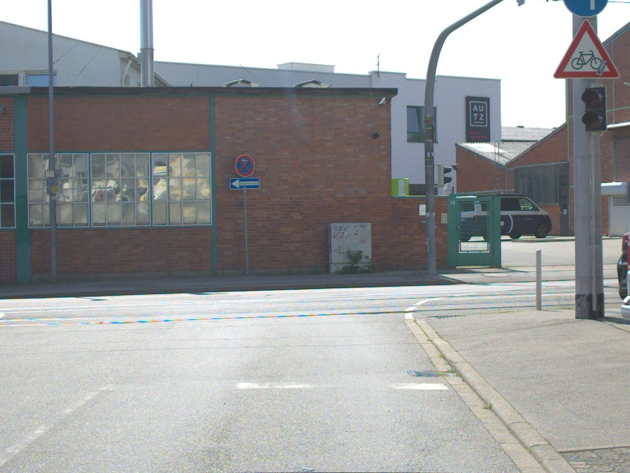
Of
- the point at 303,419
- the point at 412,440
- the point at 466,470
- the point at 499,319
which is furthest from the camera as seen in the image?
the point at 499,319

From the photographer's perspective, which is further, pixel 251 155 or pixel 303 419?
pixel 251 155

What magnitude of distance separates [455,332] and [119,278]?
19596 mm

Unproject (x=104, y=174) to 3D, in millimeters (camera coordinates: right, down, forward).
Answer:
(-5595, -1652, 35974)

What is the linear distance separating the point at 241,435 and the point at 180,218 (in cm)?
2726

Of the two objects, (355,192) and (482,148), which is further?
(482,148)

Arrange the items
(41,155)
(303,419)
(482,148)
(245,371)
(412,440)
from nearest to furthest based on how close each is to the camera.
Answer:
(412,440) < (303,419) < (245,371) < (41,155) < (482,148)

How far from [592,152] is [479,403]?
4879 cm

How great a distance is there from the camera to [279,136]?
1454 inches

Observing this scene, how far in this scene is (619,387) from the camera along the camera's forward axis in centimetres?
1123

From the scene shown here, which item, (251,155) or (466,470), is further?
(251,155)

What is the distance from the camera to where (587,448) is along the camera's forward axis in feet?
28.4

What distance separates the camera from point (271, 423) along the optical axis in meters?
9.90

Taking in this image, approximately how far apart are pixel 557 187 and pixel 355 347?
47.0 meters

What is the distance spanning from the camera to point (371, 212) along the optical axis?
37.5 metres

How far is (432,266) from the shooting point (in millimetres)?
37844

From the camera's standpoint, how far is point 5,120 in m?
35.6

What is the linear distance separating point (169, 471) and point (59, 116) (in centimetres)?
2864

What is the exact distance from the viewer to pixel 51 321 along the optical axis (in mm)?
20930

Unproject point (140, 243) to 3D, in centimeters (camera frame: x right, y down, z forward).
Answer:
(-468, 19, 3623)

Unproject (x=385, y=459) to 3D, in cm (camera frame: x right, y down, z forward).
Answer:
(44, 138, 842)

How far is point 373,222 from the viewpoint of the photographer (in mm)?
37069

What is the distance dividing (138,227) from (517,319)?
1934 centimetres
